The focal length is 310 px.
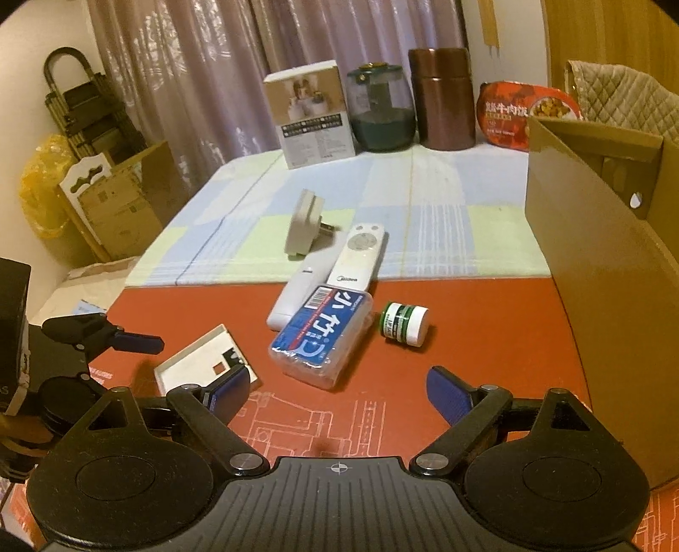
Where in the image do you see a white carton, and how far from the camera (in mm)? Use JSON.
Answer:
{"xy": [312, 113], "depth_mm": 496}

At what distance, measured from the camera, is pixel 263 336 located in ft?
0.961

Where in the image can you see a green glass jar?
(380,115)

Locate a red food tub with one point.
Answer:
(522,111)

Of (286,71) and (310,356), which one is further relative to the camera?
(286,71)

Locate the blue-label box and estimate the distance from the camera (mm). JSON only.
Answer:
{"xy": [324, 336], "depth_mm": 239}

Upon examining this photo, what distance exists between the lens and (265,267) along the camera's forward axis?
0.370 metres

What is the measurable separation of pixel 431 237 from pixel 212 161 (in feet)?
5.388

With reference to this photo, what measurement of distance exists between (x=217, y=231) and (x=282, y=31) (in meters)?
1.191

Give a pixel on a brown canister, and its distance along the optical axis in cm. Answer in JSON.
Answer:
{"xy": [443, 98], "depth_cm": 45.0}

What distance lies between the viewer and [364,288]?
0.956 ft

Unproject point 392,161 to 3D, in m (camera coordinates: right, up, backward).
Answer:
(0.094, 0.228, -0.510)

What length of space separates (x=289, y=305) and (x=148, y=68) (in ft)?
5.964

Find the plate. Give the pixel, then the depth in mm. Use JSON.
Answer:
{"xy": [199, 365], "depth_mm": 280}

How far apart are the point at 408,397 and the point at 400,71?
52.8cm

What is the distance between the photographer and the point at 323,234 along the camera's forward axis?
373mm

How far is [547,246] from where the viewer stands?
0.883 ft

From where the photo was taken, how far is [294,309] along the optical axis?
0.289 metres

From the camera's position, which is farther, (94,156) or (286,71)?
(94,156)

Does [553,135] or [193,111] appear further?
[193,111]

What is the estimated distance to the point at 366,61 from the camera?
3.635 feet

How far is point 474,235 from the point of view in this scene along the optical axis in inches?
13.09

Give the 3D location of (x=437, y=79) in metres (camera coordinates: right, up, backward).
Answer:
(0.169, 0.364, -0.429)
